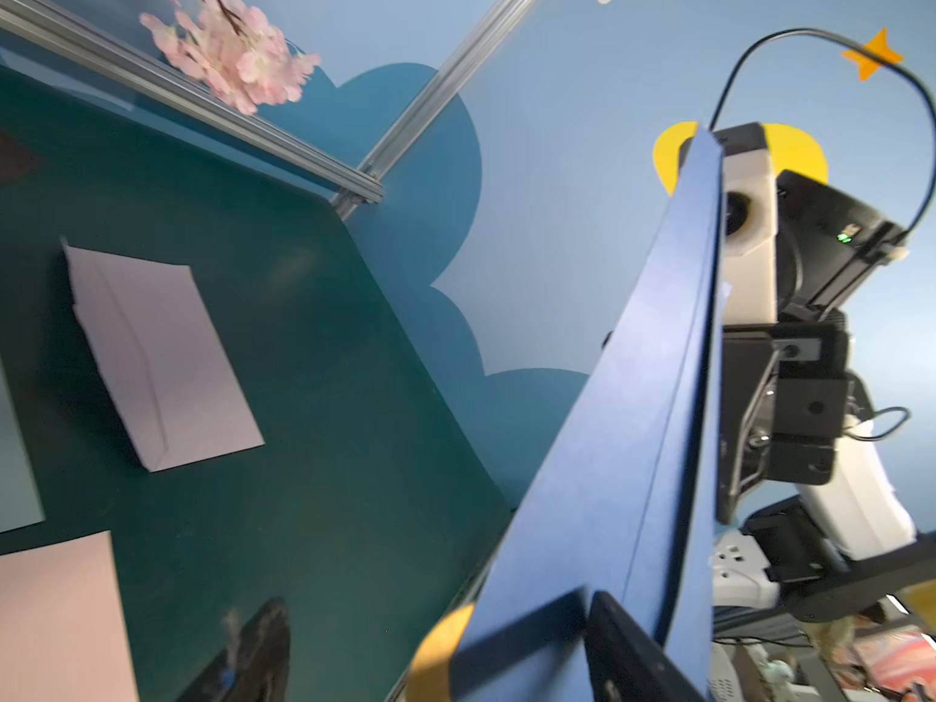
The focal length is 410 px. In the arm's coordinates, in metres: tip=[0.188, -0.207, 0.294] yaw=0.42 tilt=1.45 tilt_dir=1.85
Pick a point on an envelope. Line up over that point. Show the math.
Envelope: pixel (164, 368)
Where the gripper would land: (439, 601)
Gap right in the image ≈ -0.074 m
Gap up in the image ≈ 0.256 m
Image right, in the arm's axes = (cos(yaw), sin(yaw)) = (cos(0.42), sin(0.42)) = (0.913, 0.408)
Image up, in the arm's axes = (-sin(yaw), cos(yaw)) = (-0.408, 0.913)
Move = gap right · image right + gap up · image up = -0.074 · (0.913, 0.408) + 0.256 · (-0.408, 0.913) = (-0.172, 0.204) m
New position = tip + move = (0.188, -0.207) + (-0.172, 0.204) = (0.016, -0.003) m
Length of the move = √((-0.172)² + 0.204²) = 0.267 m
Already lined up (within 0.02 m)? 0.267 ≥ 0.02, so no
